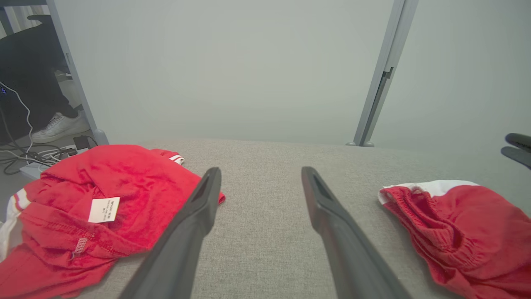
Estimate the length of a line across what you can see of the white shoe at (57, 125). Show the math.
Real size ≈ 14.5 cm
Endpoints: (54, 114), (61, 137)
Apparent size = √((61 − 54)² + (137 − 114)²) = 24 px
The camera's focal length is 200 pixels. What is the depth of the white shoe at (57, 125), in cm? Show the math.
Distance = focal length × real size / apparent size = 200 × 14.5 / 24 = 120.8 cm
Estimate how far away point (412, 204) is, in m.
0.233
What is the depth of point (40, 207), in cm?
17.6
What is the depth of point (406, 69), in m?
0.633
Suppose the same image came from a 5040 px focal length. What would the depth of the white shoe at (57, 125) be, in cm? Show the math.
Distance = focal length × real size / apparent size = 5040 × 14.5 / 24 = 3045.0 cm
